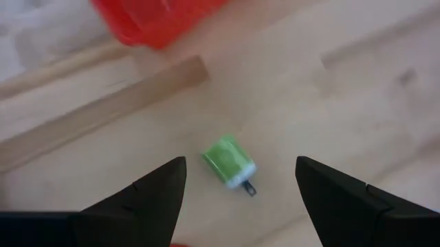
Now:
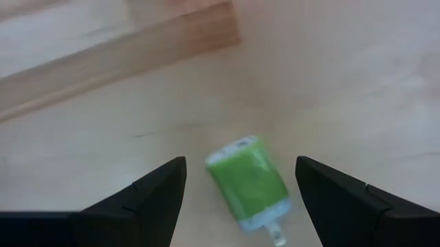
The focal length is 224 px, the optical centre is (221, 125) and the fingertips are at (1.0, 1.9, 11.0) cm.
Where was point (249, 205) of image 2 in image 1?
[229, 172]
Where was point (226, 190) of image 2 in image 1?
[214, 166]
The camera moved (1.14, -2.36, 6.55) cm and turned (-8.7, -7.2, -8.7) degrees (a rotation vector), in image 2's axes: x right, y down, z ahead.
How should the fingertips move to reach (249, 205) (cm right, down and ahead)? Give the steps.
Same point in image 1: (229, 172)
Lens distortion: small
Without the rotation = (229, 172) rotated by (8.7, 7.2, 8.7) degrees = (252, 141)
Disparity in y = 141 - 205 = -64 px
Pixels from centre = 141 - 125 = 16 px
Depth = (focal length · move down - pixels from centre · move ahead) / disparity = (224 · (-2.36) - 16 · 6.55) / (-64) = (-528.64 - 104.8) / (-64) = -633.44 / (-64) = 9.9 cm
Right of the camera = (x - centre x) · depth / focal length = (249 - 221) · 9.9 / 224 = 1.2 cm
Down from the camera = (y - centre y) · depth / focal length = (205 - 125) · 9.9 / 224 = 3.5 cm
Offset = (right, down, depth) - fingertips = (1.2, 3.5, 9.9) - (1.0, 1.9, 11.0) = (0.2, 1.6, -1.1) cm
Between the fingers? maybe
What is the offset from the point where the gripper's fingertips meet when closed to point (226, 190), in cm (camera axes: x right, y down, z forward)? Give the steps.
Same point in image 1: (214, 166)
Lens distortion: small
Without the rotation = (214, 166) rotated by (8.7, 7.2, 8.7) degrees = (239, 132)
Disparity in y = 132 - 190 = -58 px
Pixels from centre = 132 - 125 = 7 px
Depth = (focal length · move down - pixels from centre · move ahead) / disparity = (224 · (-2.36) - 7 · 6.55) / (-58) = (-528.64 - 45.85) / (-58) = -574.49 / (-58) = 9.9 cm
Right of the camera = (x - centre x) · depth / focal length = (226 - 221) · 9.9 / 224 = 0.2 cm
Down from the camera = (y - centre y) · depth / focal length = (190 - 125) · 9.9 / 224 = 2.9 cm
Offset = (right, down, depth) - fingertips = (0.2, 2.9, 9.9) - (1.0, 1.9, 11.0) = (-0.8, 1.0, -1.1) cm
Between the fingers? yes
